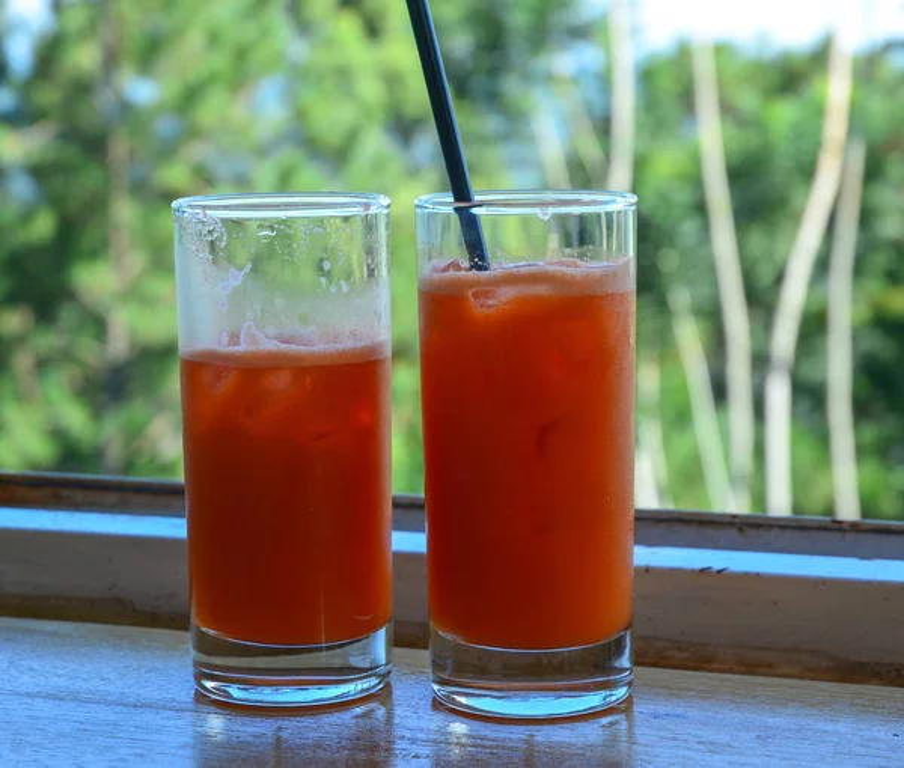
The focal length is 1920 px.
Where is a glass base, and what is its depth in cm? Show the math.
Pixel: (531, 678)
Opposite edges: (433, 678), (632, 678)
Span in pixels = 632 − 433 = 199 px
True span ≈ 5.8 cm
Depth = focal length × true span / span in pixels = 1920 × 5.8 / 199 = 56.0 cm
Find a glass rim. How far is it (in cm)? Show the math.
Pixel: (531, 202)
Opposite edges: (415, 204), (636, 201)
Span in pixels = √((636 − 415)² + (204 − 201)²) = 221 px
True span ≈ 6.4 cm
Depth = focal length × true span / span in pixels = 1920 × 6.4 / 221 = 55.6 cm
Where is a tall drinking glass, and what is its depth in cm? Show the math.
Pixel: (529, 449)
Opposite edges: (529, 716), (534, 192)
Span in pixels = √((534 − 529)² + (716 − 192)²) = 524 px
True span ≈ 15.1 cm
Depth = focal length × true span / span in pixels = 1920 × 15.1 / 524 = 55.3 cm
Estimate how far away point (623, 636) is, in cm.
56.9
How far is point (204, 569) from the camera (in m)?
0.574
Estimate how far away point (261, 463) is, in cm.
55.9
